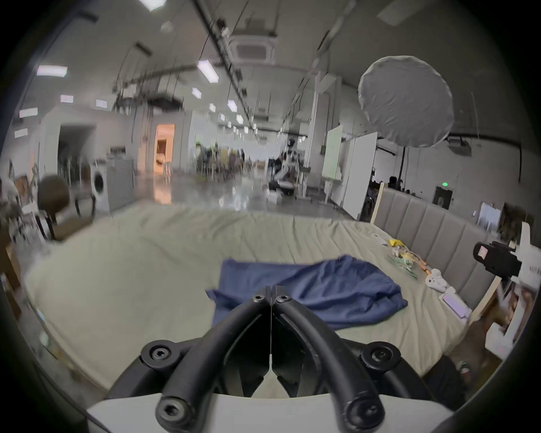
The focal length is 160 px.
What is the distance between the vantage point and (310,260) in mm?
637

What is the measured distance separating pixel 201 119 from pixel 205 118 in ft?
0.773

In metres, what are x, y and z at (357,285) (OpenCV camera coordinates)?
(0.316, 0.247, 0.495)

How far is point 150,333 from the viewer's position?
228 millimetres

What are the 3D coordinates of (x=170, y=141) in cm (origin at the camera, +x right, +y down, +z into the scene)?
(-447.1, -337.3, 578.4)

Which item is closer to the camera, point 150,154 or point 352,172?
point 352,172

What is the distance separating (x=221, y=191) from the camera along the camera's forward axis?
12.788ft

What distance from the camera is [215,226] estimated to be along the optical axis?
810mm

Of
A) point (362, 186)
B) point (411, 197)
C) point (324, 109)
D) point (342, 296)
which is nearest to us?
point (342, 296)

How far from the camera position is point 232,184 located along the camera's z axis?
16.424 ft

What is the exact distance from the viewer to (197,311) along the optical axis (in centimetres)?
33.0

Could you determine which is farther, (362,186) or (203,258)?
(362,186)

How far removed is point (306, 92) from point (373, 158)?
18.433 feet

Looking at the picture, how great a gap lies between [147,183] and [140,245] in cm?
484.4

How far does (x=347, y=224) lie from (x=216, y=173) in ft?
18.583

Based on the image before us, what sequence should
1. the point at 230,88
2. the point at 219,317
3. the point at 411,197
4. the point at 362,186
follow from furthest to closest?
the point at 230,88, the point at 362,186, the point at 411,197, the point at 219,317

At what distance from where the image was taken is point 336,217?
305.6cm

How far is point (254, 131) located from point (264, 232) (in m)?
7.401

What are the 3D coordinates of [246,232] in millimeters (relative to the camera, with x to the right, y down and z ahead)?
(-120, 79, 804)

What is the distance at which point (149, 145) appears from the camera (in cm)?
547.5

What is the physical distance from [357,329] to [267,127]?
8.314 m

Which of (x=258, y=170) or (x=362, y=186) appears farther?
(x=258, y=170)

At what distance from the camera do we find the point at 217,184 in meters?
4.778
